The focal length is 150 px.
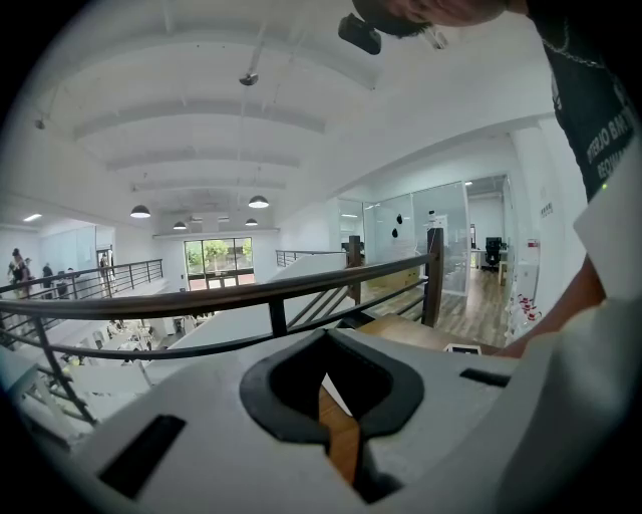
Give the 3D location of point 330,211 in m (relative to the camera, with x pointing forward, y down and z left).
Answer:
(3.669, -1.087, -0.203)

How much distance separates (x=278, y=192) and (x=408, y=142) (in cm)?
523.0

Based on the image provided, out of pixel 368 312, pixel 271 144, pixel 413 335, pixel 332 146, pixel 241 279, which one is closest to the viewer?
pixel 413 335

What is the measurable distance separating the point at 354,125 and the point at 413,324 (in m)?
3.006

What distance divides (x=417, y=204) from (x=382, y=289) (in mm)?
2376

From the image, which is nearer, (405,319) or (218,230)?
(405,319)

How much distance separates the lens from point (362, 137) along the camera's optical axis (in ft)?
6.712

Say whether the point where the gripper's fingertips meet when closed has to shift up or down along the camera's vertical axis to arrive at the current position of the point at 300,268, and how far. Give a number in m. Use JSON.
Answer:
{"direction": "down", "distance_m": 0.146}

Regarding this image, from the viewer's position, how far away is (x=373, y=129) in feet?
6.011

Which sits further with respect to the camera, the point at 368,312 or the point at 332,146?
the point at 332,146

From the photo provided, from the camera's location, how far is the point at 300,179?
166.59 inches

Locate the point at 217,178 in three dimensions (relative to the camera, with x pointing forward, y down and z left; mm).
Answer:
(4161, -2580, 3520)

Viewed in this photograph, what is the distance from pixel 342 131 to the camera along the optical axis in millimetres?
2426

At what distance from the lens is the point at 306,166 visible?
3827 mm

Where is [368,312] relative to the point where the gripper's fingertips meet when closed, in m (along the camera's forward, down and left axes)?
(2.329, 0.934, -0.784)

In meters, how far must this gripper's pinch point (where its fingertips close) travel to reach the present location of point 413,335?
0.687

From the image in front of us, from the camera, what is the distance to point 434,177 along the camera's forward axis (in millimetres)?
2535

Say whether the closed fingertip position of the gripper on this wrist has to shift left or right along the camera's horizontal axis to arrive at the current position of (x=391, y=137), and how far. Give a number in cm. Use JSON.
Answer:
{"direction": "right", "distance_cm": 92.0}

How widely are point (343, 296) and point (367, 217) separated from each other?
9.189ft

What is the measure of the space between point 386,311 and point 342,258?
51.19 inches

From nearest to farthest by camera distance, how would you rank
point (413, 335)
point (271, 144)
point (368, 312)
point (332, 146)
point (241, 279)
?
point (413, 335)
point (368, 312)
point (332, 146)
point (271, 144)
point (241, 279)

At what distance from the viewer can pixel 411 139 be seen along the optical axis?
140.2cm

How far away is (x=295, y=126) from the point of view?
2.736 m

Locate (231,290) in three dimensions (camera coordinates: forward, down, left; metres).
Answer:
(0.488, 0.128, 0.326)

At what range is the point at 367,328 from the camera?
27.14 inches

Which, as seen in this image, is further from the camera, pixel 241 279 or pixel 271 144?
pixel 241 279

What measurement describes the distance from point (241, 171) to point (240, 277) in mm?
4254
